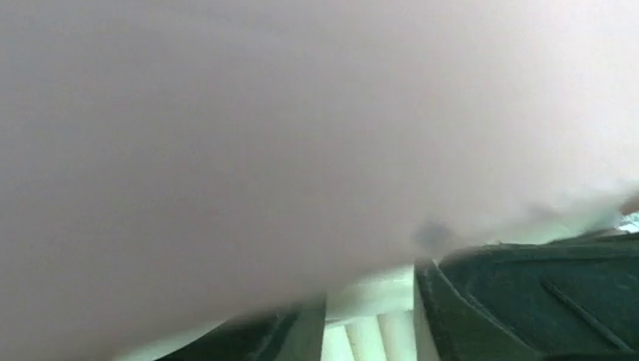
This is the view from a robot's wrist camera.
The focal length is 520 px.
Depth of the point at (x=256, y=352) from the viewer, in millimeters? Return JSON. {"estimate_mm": 81}
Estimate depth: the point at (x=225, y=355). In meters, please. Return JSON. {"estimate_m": 0.080}
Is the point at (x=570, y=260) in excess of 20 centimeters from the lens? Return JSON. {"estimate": false}
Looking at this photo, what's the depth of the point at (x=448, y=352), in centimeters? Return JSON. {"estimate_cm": 7.7}
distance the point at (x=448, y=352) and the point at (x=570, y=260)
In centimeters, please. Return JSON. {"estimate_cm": 8.6}
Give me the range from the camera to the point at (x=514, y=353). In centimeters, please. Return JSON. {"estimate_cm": 7.5}
